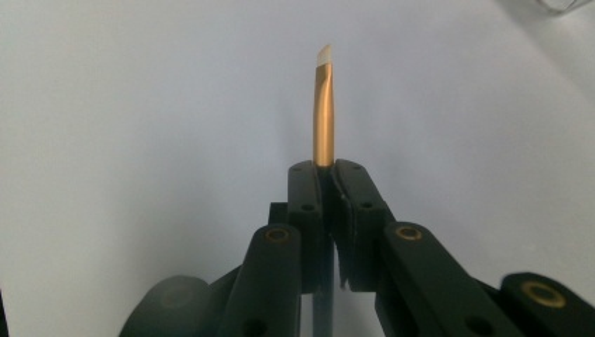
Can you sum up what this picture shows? A black gripper holds a slim brush with a gold-coloured ferrule and a pale angled tip above a plain whitish surface.
Figure out whether the point at (428, 216) or the gold-ferruled slim brush near (323, 106) is nearer the camera. the gold-ferruled slim brush near (323, 106)
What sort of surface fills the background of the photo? A plain, pale whitish surface
How much more distant than the point at (515, 183) is the point at (278, 34)? Answer in inches. 1.2 in
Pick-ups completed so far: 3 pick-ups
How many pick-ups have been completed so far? 3 pick-ups
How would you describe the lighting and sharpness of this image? The light is soft and a bit dim, and the image looks slightly hazy and grainy.
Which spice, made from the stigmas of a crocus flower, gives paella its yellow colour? Saffron
Depth to the point at (566, 122), please. Answer in inches. 5.7 in
Find the distance between the gold-ferruled slim brush near (323, 106) and the point at (278, 34). Answer in inches. 3.9 in
